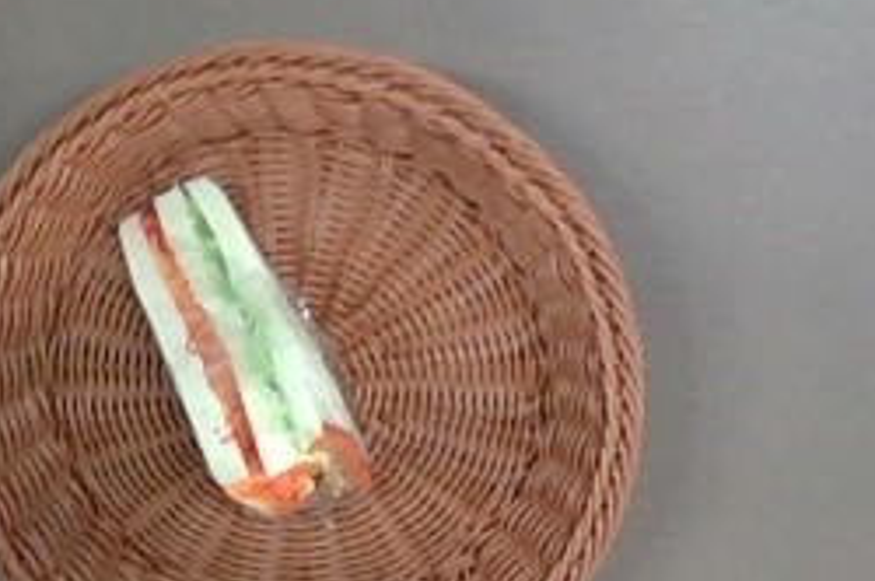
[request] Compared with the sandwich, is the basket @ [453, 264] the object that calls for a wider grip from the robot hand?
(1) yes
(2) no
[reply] (1)
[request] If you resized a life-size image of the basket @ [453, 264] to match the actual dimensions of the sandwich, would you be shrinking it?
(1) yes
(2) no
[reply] (1)
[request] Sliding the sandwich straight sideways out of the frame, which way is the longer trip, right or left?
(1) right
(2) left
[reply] (1)
